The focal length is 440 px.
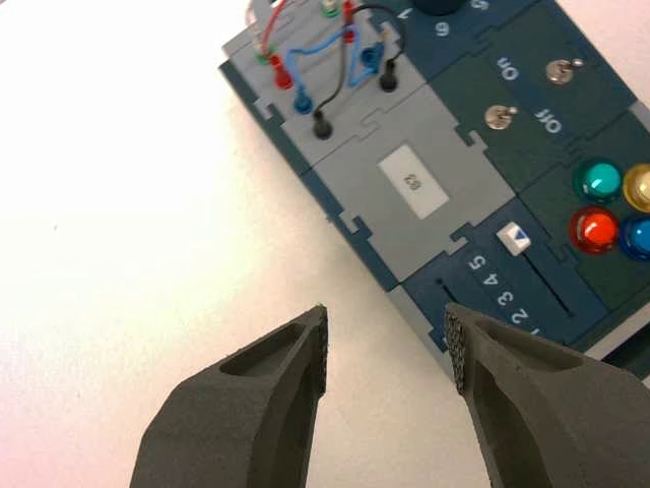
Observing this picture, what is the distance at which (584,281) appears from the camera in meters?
0.276

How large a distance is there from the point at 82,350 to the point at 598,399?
1.376ft

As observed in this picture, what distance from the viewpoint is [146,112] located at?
0.410 metres

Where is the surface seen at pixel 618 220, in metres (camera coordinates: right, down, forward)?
(0.195, -0.016, 0.278)

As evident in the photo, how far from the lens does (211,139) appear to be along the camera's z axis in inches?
15.84

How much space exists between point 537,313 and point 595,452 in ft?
0.765

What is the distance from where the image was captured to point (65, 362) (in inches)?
15.64

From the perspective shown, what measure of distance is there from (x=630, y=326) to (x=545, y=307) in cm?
14.0

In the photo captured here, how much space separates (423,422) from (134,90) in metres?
0.389

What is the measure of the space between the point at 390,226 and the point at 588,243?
5.11 inches

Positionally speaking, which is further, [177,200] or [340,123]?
[177,200]

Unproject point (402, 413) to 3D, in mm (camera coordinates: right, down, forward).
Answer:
(66, 143, 366)

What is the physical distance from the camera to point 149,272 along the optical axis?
0.397 m

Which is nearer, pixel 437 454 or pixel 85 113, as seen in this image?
pixel 437 454

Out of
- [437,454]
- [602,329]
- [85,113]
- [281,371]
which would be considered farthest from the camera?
[85,113]

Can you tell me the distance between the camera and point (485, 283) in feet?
0.929

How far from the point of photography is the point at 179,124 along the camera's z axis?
0.406 m

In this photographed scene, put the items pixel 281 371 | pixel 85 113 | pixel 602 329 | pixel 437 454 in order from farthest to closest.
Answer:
pixel 85 113, pixel 437 454, pixel 602 329, pixel 281 371

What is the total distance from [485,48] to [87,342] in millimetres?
400

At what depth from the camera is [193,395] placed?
0.082 meters

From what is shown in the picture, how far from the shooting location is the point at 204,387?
85 mm

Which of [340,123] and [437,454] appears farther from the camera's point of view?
[437,454]

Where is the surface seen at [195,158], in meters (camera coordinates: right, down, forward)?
(-0.115, -0.077, 0.402)
